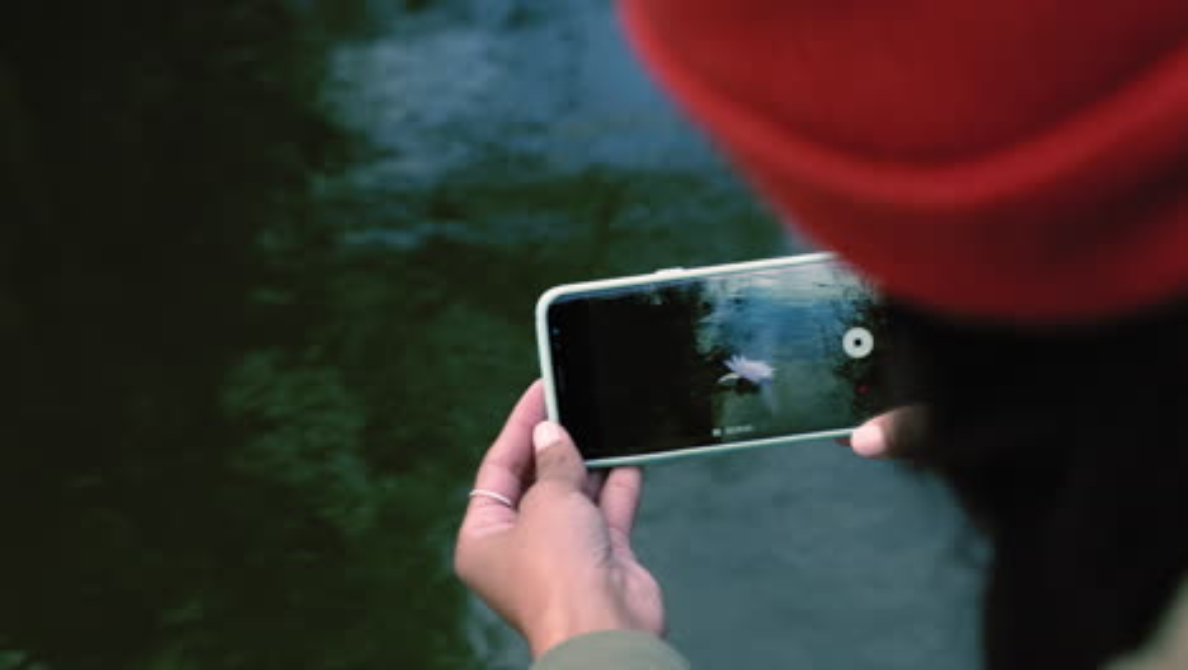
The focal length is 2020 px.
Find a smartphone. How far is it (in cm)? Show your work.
Position in the image: (712, 359)
Opposite edges: (541, 374), (884, 343)
Size in pixels = √((884 − 541)² + (374 − 343)²) = 344 px
Actual size ≈ 15.0 cm
Distance = focal length × actual size ÷ size in pixels = 2020 × 15.0 ÷ 344 = 88.1 cm
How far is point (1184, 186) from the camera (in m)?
0.508
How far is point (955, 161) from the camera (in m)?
0.518
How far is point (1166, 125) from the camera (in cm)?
49.7
